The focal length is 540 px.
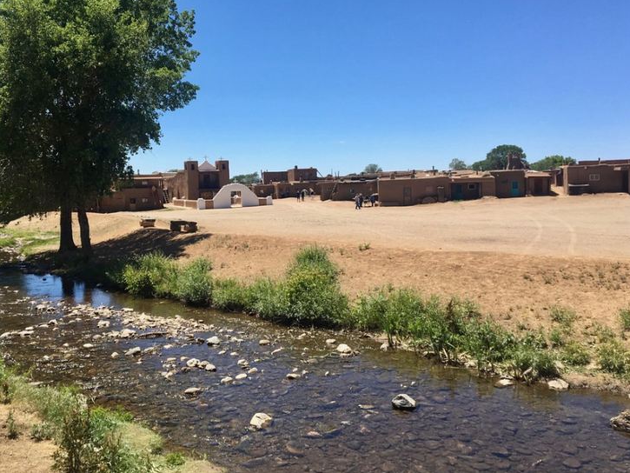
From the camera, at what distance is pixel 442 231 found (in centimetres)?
3103

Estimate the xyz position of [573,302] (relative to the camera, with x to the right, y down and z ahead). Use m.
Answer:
(7.73, 1.97, 15.98)

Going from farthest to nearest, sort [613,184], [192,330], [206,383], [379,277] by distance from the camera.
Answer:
[613,184] → [379,277] → [192,330] → [206,383]

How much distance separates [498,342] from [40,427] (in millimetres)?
10370

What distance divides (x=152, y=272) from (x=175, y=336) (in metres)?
7.98

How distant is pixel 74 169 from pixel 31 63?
5.19 m

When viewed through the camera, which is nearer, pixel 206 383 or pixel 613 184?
pixel 206 383

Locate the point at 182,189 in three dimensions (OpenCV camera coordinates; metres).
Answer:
(-18.61, -6.55, 75.73)

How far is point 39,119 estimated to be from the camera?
88.7ft

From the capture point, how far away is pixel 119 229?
39036mm

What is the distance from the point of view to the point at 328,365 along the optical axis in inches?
527

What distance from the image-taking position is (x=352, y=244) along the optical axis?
25.0 metres

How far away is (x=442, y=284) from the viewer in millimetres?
18851

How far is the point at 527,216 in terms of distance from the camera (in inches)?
1591

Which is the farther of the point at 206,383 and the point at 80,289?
the point at 80,289

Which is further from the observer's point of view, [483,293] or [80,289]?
[80,289]

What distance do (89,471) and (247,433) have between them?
3.69 meters

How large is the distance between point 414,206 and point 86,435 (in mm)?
48513

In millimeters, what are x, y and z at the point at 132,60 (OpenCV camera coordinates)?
(-9238, -8908, 27226)

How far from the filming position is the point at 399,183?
5552 cm

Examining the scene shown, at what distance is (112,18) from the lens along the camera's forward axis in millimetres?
26482

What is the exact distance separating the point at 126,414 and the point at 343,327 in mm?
8257

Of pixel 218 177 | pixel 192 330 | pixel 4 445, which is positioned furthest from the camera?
pixel 218 177
